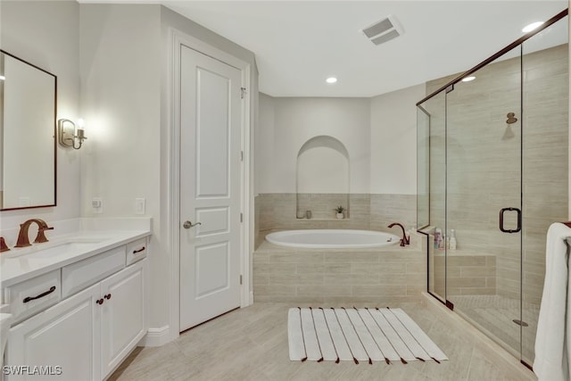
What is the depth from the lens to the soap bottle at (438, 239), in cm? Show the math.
Opposite edges: (438, 227), (438, 248)
Actual size parallel to the image plane: about 23.1 cm
Size in pixels = 248 - 227 = 21 px
Focal length: about 250 px
Distance from the camera = focal length * actual size / size in pixels = 250 * 23.1 / 21 = 275.0 cm
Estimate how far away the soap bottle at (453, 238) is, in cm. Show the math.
Opposite edges: (452, 229), (452, 250)
Actual size parallel to the image plane: about 22.5 cm
Size in pixels = 250 - 229 = 21 px
Distance from the camera = focal length * actual size / size in pixels = 250 * 22.5 / 21 = 267.9 cm
